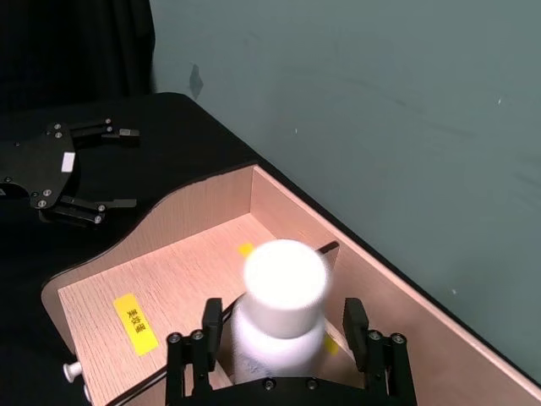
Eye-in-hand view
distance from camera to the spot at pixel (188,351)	13.5 centimeters.
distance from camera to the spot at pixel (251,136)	61.7 centimeters.
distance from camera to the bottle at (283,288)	12.6 centimeters.
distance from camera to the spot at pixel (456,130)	31.2 centimeters.
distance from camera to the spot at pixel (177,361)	12.7 centimeters.
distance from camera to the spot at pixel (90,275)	25.3 centimeters.
